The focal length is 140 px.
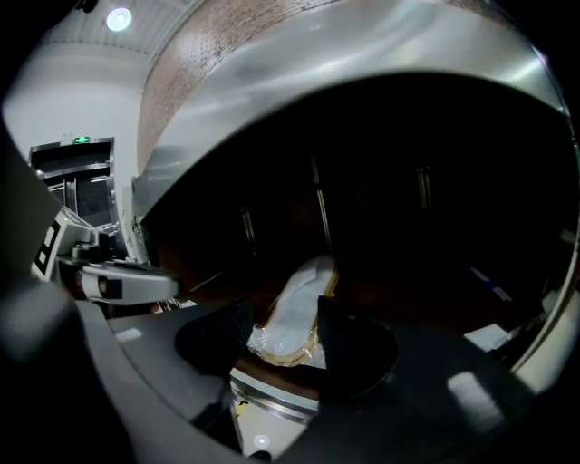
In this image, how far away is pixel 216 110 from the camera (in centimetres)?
7.7

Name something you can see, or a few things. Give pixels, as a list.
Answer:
- pale slipper (299, 304)

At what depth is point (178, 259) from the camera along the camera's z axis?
1.146 feet

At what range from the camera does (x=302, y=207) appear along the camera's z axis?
1.678 ft

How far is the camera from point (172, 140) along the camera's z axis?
0.101 meters

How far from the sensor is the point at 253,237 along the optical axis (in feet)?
2.126

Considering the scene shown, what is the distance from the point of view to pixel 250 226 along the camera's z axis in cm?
63.8
